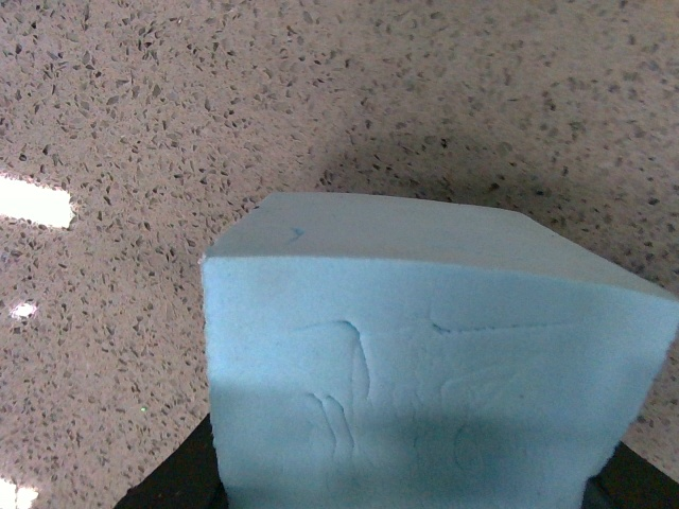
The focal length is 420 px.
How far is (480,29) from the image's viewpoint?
0.112 metres

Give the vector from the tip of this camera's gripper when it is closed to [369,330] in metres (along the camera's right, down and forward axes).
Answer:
(-0.004, -0.014, -0.048)

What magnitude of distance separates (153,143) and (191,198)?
0.066 ft

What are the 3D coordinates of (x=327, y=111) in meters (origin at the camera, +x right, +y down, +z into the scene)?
(-0.004, -0.042, 0.120)

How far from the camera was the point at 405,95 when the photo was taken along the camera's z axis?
117 mm

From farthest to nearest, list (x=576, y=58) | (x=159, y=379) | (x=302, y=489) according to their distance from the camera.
(x=159, y=379) > (x=576, y=58) > (x=302, y=489)

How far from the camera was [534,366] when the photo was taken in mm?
53

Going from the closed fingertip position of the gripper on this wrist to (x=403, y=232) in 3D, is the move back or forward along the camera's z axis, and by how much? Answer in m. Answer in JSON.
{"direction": "back", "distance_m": 0.037}

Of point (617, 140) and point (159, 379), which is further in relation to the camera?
point (159, 379)

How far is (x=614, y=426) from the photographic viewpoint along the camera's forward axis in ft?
0.186

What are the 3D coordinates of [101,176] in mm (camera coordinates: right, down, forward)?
(-76, -26, 133)

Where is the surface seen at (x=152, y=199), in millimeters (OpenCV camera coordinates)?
(-59, -19, 133)

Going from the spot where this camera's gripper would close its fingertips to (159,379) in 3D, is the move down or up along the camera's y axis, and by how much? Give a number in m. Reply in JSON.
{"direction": "down", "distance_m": 0.019}

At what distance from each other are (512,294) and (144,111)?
121 mm

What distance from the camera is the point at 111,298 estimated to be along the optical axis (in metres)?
0.142

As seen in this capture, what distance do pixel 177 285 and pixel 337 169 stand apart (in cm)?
6.5

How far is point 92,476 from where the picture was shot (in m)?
0.160

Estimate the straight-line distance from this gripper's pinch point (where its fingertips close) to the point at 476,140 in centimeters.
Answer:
6.6

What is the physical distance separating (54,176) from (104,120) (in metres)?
0.026

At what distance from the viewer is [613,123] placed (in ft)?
0.373

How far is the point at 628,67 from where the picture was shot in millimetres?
111

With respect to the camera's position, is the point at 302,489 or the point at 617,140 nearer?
the point at 302,489

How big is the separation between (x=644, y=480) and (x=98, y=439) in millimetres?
168

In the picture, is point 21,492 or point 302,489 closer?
point 302,489

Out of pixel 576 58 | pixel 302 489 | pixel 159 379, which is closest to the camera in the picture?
pixel 302 489

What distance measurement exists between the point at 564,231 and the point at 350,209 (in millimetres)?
76

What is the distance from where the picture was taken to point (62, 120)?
13.0 centimetres
